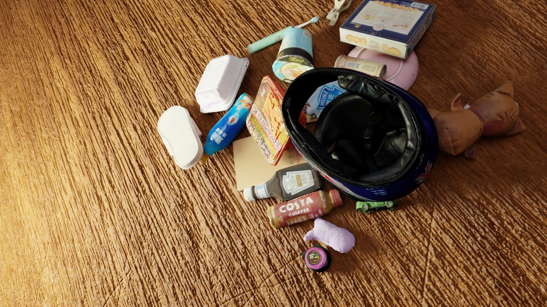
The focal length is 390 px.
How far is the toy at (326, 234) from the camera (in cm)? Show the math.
Edges: (310, 230), (351, 248)
Real span ≈ 10.1 cm
Span in pixels = √((351 - 310)² + (248 - 230)²) = 45 px
Distance = focal length × real span / span in pixels = 390 × 10.1 / 45 = 87.5 cm
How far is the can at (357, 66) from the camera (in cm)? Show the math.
Edges: (336, 59), (386, 72)
Real span ≈ 12.5 cm
Span in pixels = √((386 - 336)² + (72 - 59)²) = 52 px
Distance = focal length × real span / span in pixels = 390 × 12.5 / 52 = 93.8 cm
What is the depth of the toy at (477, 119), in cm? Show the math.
Edges: (437, 133), (519, 109)
Real span ≈ 18.3 cm
Span in pixels = √((519 - 437)² + (133 - 109)²) = 85 px
Distance = focal length × real span / span in pixels = 390 × 18.3 / 85 = 84.0 cm
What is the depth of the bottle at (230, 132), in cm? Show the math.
Edges: (253, 99), (200, 160)
Real span ≈ 21.8 cm
Span in pixels = √((253 - 200)² + (160 - 99)²) = 81 px
Distance = focal length × real span / span in pixels = 390 × 21.8 / 81 = 105.0 cm
